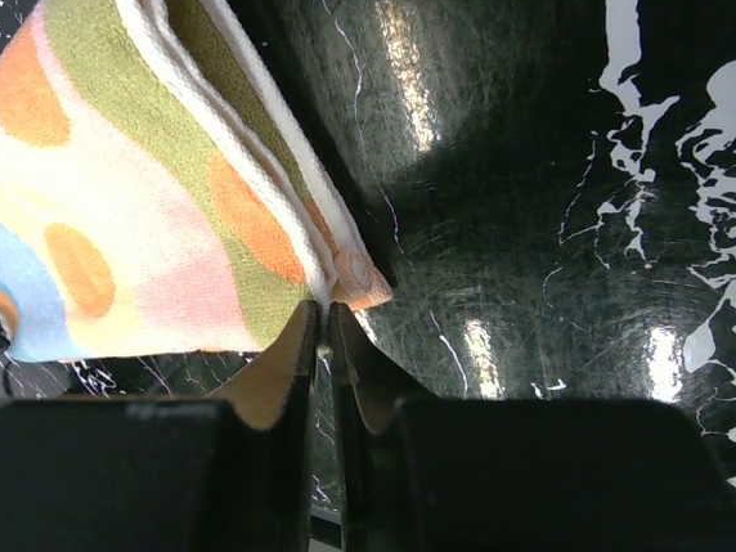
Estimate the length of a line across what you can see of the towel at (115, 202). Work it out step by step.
Physical span ≈ 11.9 cm
Edge pixels: (17, 33), (201, 350)
Span in pixels = √((201 − 17)² + (350 − 33)²) = 367 px
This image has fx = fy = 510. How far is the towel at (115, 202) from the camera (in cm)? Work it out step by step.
Distance from the camera = focal length × physical span ÷ span in pixels = 510 × 11.9 ÷ 367 = 16.5 cm
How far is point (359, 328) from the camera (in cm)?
12.2
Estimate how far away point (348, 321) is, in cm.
12.8
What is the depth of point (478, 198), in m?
0.132
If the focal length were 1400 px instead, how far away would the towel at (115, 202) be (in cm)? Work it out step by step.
Distance from the camera = focal length × physical span ÷ span in pixels = 1400 × 11.9 ÷ 367 = 45.4 cm
